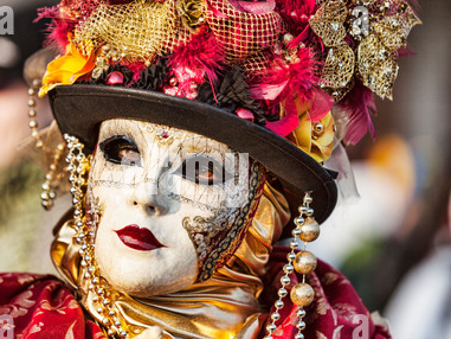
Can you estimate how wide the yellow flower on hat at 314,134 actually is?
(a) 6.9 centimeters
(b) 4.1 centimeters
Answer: (a) 6.9 centimeters
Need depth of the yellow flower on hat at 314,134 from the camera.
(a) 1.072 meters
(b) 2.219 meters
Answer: (a) 1.072 meters
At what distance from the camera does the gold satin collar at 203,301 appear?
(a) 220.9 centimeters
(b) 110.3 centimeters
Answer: (b) 110.3 centimeters
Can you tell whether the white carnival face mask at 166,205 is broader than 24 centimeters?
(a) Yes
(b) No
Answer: (b) No
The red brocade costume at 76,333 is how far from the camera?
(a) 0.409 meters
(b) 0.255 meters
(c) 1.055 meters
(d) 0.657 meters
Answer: (c) 1.055 meters
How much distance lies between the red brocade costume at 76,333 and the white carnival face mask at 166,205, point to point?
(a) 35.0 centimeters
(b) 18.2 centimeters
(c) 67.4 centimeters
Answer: (b) 18.2 centimeters
